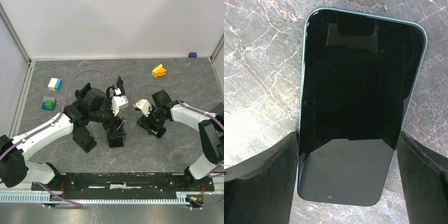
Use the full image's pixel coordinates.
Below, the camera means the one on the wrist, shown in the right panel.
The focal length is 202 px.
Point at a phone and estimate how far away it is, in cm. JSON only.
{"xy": [359, 79], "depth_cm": 13.2}
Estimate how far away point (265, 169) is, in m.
0.084
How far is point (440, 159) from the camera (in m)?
0.093
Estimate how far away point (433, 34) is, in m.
0.120
